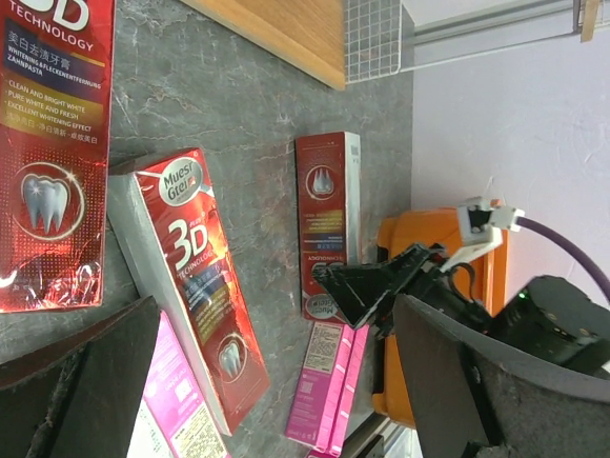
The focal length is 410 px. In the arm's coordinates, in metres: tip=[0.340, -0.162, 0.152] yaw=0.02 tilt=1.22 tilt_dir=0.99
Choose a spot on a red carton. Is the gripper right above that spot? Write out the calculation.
Red carton: pixel (328, 158)
Where the gripper would land: (105, 293)
Gap right in the picture: about 0.248 m
Gap up in the picture: about 0.116 m
Picture right, in the arm's axes = (cos(yaw), sin(yaw)) = (cos(0.02), sin(0.02)) = (1.000, 0.020)
Picture up, in the arm's axes = (-sin(yaw), cos(yaw)) = (-0.020, 1.000)
Move = gap right * picture right + gap up * picture up = 0.248 * (1.000, 0.020) + 0.116 * (-0.020, 1.000) = (0.246, 0.121) m
Goal = tip + move = (0.340, -0.162) + (0.246, 0.121) = (0.586, -0.041) m
Distance to move = sqrt(0.246^2 + 0.121^2) = 0.274 m
Lined up (within 0.02 m)? 0.274 >= 0.02, so no
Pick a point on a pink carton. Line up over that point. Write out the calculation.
Pink carton: pixel (323, 373)
Where the gripper would land: (105, 293)
Gap right in the picture: about 0.278 m
Gap up in the picture: about -0.110 m
Picture right, in the arm's axes = (cos(yaw), sin(yaw)) = (cos(0.02), sin(0.02)) = (1.000, 0.020)
Picture up, in the arm's axes = (-sin(yaw), cos(yaw)) = (-0.020, 1.000)
Move = gap right * picture right + gap up * picture up = 0.278 * (1.000, 0.020) + (-0.110) * (-0.020, 1.000) = (0.280, -0.104) m
Goal = tip + move = (0.340, -0.162) + (0.280, -0.104) = (0.620, -0.266) m
Distance to move = sqrt(0.280^2 + (-0.104)^2) = 0.299 m
Lined up before the move (within 0.02 m)? 0.299 >= 0.02, so no
